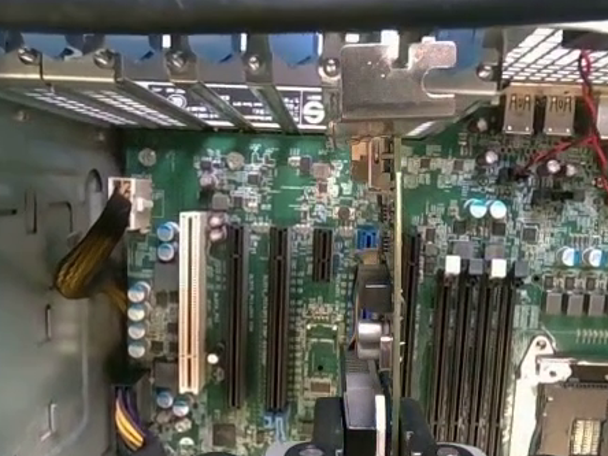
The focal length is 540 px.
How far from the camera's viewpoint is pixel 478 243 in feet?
0.83

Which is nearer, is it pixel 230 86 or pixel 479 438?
pixel 230 86

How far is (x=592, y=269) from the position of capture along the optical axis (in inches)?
9.87

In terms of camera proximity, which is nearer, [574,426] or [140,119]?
[140,119]

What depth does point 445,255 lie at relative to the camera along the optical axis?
25.5 centimetres

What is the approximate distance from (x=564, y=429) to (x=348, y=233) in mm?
145

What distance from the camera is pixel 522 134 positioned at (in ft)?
0.79

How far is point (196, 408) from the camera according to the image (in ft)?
0.87

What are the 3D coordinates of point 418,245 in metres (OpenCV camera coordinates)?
(0.052, 0.008, 0.245)

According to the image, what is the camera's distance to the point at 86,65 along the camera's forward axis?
0.487 ft

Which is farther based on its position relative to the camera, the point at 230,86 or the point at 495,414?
the point at 495,414

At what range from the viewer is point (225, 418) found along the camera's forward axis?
26.4 cm

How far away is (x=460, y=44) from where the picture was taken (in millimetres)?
130

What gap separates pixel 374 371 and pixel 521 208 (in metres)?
0.14

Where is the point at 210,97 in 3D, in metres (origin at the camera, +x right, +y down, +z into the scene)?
(-0.029, -0.040, 0.173)

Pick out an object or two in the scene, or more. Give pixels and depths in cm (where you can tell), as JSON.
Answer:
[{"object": "gpu", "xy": [367, 307]}, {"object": "motherboard", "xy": [307, 348], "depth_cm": 26.1}]

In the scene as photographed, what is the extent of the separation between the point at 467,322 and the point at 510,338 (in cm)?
2.2

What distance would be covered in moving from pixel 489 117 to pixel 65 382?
21.7 centimetres
